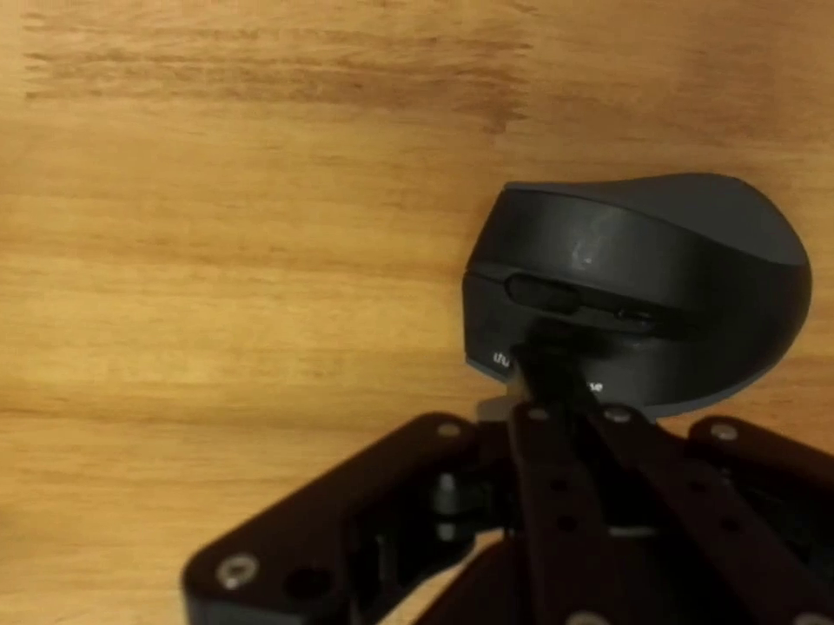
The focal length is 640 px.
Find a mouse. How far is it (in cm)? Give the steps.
Location: (641, 272)
Edge pixels: (463, 307), (811, 288)
Size in pixels = √((811 - 463)² + (307 - 288)²) = 349 px
True size ≈ 9.6 cm
Depth = focal length × true size / size in pixels = 640 × 9.6 / 349 = 17.6 cm
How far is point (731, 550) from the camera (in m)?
0.082
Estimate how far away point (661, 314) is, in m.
0.164
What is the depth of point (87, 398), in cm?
19.1
